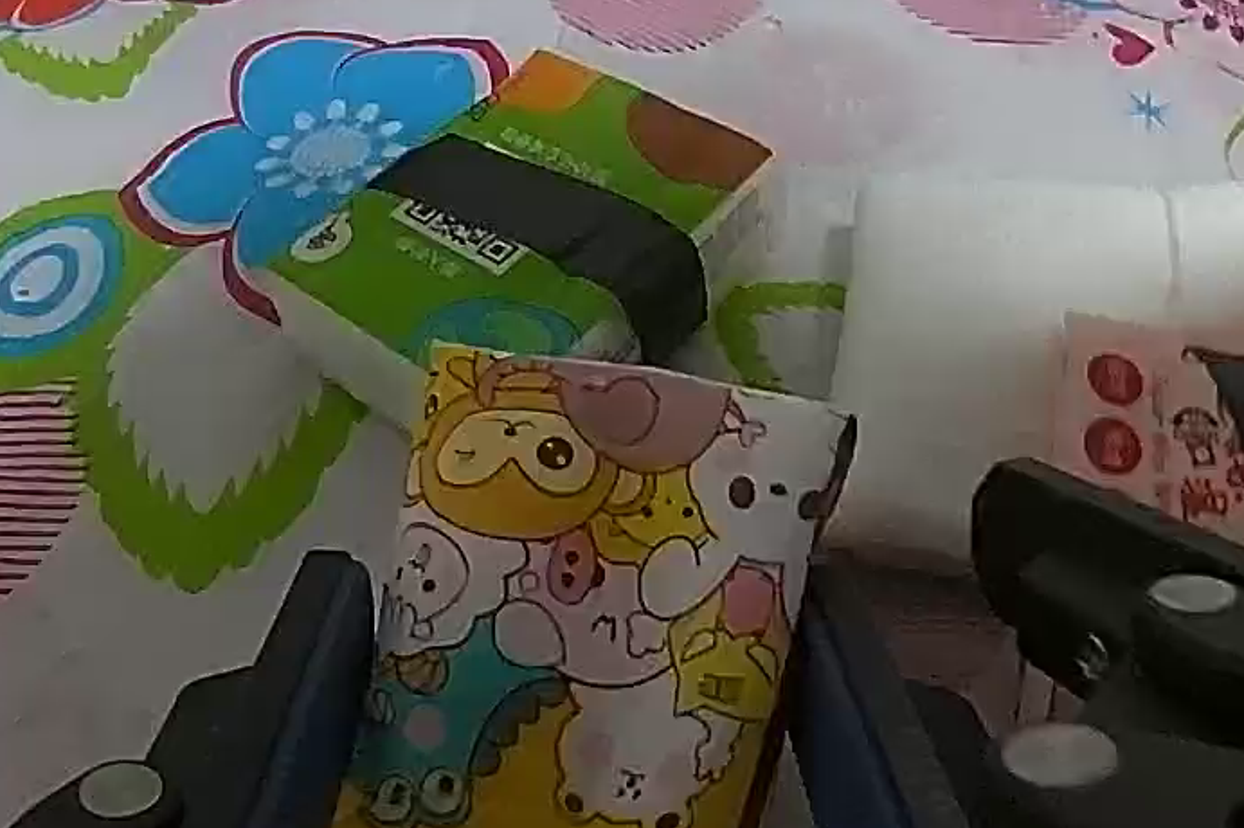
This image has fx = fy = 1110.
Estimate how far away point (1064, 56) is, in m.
0.246
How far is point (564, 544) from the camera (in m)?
0.111
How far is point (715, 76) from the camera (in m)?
0.242
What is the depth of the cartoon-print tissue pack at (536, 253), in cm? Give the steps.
Real size ≈ 7.6 cm
Edge pixels: (357, 394), (708, 119)
Size in the image = √((708 − 357)² + (394 − 119)²) = 446 px
Distance from the camera = focal length × real size / size in the image = 1110 × 7.6 / 446 = 18.9 cm
